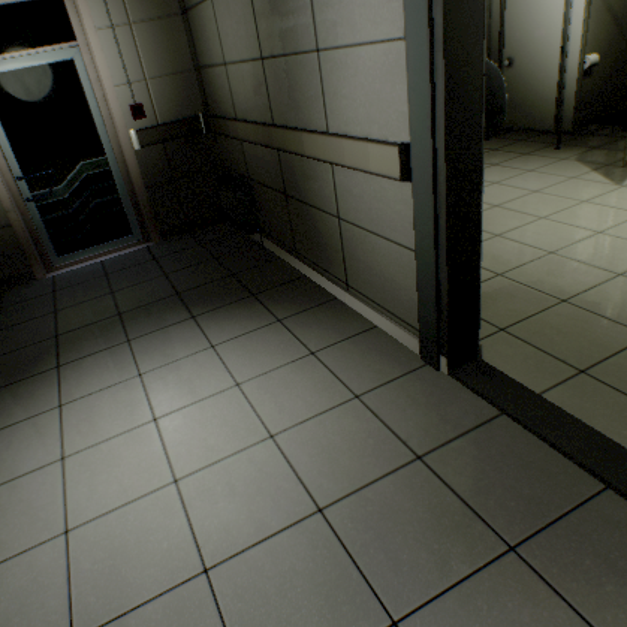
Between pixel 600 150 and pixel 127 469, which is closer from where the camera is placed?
pixel 127 469

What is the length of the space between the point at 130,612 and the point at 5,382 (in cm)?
214

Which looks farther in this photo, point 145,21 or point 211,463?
point 145,21

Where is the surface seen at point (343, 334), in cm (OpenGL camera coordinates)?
(18, -13, -310)

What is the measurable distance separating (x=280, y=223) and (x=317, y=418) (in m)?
2.10

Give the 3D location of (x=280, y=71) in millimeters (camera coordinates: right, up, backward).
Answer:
(-227, 1595, -3091)

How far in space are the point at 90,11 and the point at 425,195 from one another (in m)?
3.82

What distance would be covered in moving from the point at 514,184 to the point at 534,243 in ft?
4.89

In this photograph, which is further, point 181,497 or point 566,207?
point 566,207

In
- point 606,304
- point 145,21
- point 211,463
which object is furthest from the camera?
point 145,21

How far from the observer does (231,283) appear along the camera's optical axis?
400cm

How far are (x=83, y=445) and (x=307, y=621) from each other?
154cm

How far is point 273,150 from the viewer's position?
367 centimetres

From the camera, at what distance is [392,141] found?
2.34 m

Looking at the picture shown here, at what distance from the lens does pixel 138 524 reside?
2.04 meters

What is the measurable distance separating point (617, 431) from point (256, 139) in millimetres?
3029

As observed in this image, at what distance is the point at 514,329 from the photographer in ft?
9.52

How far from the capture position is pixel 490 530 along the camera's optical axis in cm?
185

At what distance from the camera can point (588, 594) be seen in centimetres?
163

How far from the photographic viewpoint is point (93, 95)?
4.48 metres

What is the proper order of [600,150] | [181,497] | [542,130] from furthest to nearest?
[542,130], [600,150], [181,497]

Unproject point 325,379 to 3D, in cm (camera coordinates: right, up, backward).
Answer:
(6, -37, -273)

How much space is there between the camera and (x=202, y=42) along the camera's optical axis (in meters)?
4.20
